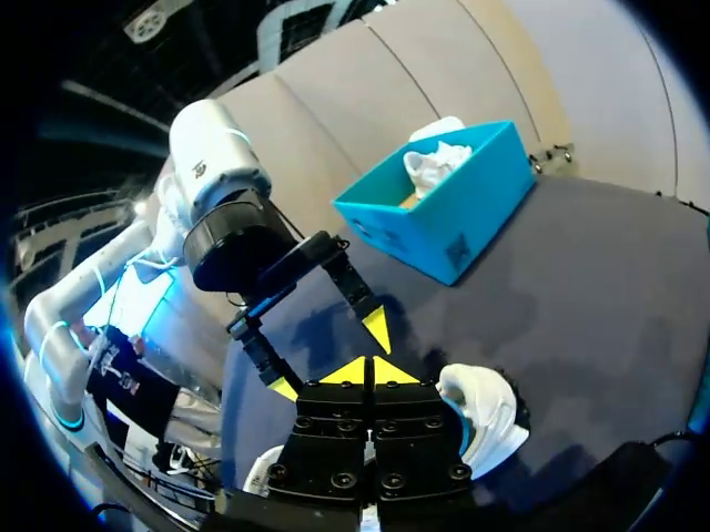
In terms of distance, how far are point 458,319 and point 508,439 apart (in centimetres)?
17.7

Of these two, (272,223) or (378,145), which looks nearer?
(272,223)

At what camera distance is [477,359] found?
0.779ft

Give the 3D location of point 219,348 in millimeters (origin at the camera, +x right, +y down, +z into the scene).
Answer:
(-1425, 715, 1777)

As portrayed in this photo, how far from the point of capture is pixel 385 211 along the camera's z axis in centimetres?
31.9

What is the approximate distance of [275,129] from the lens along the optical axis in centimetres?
128.8

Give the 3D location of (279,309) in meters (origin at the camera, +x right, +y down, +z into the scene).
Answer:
(-0.294, 0.119, 0.702)

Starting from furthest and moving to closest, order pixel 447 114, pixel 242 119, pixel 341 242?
pixel 447 114 → pixel 242 119 → pixel 341 242

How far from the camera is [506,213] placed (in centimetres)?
34.7

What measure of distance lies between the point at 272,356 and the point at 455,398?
0.509 feet

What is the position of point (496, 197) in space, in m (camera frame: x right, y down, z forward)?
(0.203, -0.121, 0.325)

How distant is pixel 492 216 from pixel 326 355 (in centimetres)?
37.4

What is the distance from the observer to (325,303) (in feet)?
1.78

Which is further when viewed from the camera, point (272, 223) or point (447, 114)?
point (447, 114)

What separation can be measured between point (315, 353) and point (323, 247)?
31.6 centimetres

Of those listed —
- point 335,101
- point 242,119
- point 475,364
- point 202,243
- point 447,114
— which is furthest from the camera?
point 447,114

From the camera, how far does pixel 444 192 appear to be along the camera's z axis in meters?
0.28

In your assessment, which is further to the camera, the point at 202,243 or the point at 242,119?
the point at 242,119

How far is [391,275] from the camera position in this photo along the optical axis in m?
0.46

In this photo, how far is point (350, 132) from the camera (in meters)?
1.53

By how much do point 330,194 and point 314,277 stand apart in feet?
3.59

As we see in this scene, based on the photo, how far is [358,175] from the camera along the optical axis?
67.94 inches

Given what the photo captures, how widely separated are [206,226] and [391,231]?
0.957 feet
